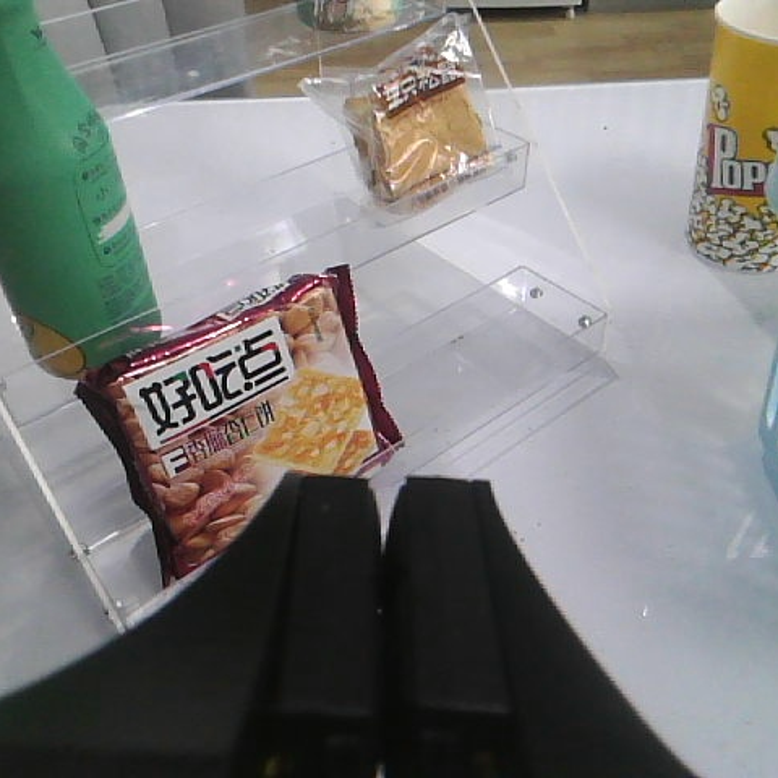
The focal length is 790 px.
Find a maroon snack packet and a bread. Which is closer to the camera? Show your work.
Maroon snack packet: at (247, 428), depth ≈ 38.9 cm
Bread: at (422, 130), depth ≈ 46.9 cm
Compare the depths: 38.9 < 46.9
Closer: maroon snack packet
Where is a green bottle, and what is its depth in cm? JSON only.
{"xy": [39, 180], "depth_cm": 32.4}
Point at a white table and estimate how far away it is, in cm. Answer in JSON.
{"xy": [644, 487], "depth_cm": 45.3}
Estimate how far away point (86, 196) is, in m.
0.34
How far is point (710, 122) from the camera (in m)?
0.56
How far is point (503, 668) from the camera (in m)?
0.08
